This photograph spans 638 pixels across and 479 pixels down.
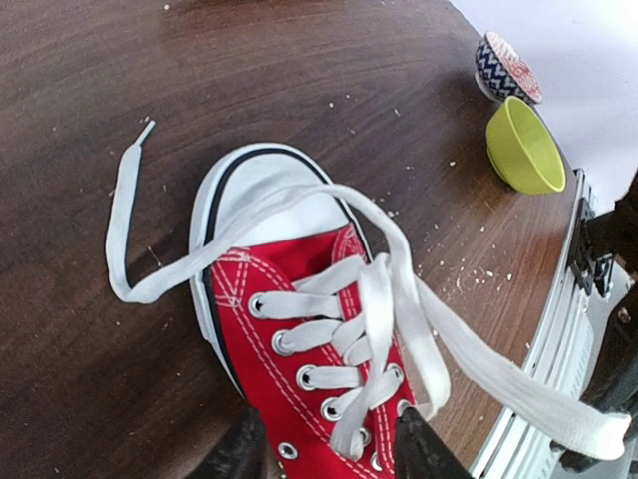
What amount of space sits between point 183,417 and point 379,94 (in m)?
0.271

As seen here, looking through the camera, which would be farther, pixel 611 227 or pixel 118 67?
pixel 611 227

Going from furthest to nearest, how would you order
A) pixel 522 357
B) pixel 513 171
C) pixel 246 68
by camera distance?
pixel 513 171, pixel 522 357, pixel 246 68

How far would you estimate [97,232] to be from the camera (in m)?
0.135

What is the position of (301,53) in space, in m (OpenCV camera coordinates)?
(-0.021, -0.155, 0.235)

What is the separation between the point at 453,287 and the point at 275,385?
167 millimetres

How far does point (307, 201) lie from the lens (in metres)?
0.144

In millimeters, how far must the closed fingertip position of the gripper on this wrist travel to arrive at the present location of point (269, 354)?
36

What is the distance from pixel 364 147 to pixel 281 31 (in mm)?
122

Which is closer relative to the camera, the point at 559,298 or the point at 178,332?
the point at 178,332

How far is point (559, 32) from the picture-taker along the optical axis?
415mm

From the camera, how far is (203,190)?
0.441 feet

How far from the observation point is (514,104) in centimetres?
30.7

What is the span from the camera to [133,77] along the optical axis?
163 mm

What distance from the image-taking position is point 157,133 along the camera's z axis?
0.163m

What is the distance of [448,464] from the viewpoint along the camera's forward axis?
6.0cm

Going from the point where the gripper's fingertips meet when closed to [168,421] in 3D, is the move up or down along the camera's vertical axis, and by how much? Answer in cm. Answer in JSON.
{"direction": "down", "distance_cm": 2.5}

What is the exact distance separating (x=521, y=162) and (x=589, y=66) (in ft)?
1.319

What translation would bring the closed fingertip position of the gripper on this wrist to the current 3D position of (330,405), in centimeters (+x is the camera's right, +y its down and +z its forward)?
(0.0, 0.6, 2.4)

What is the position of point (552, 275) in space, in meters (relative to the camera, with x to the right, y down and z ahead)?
(0.262, 0.031, 0.330)

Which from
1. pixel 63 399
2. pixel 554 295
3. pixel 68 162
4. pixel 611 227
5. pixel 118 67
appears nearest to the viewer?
pixel 63 399

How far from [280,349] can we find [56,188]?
0.137 meters

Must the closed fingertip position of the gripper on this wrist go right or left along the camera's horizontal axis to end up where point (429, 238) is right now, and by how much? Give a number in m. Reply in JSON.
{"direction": "right", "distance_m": 0.074}

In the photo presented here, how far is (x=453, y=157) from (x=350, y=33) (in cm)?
15.4

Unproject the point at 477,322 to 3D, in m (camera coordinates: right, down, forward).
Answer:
(0.116, 0.057, 0.240)

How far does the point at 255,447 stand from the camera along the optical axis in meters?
0.071

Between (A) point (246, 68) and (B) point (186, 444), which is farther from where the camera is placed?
(A) point (246, 68)
